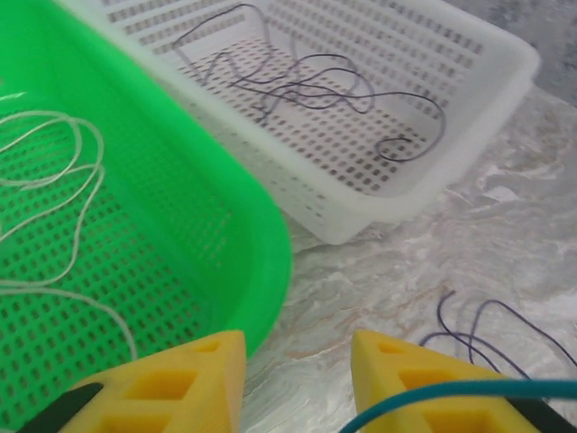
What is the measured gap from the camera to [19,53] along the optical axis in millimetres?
306

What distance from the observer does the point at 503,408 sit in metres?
0.057

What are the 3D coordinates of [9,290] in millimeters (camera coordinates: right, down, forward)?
(-180, 47, 223)

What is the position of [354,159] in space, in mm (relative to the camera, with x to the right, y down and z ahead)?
(59, -55, 335)

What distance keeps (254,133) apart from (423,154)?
214 millimetres

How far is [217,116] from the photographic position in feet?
0.658

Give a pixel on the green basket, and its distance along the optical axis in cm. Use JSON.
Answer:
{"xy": [261, 235], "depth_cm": 17.0}

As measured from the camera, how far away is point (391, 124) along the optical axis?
373mm

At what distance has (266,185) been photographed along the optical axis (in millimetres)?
264

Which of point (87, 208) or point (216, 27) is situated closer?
point (87, 208)

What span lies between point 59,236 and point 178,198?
0.319 feet

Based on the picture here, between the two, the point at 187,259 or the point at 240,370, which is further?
the point at 187,259

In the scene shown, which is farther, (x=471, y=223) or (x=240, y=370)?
(x=471, y=223)

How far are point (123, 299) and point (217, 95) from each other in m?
0.226

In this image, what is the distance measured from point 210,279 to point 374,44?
0.298 m

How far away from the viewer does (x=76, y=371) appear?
206mm

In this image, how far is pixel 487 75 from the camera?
1.037 ft

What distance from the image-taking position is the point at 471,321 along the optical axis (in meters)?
0.261
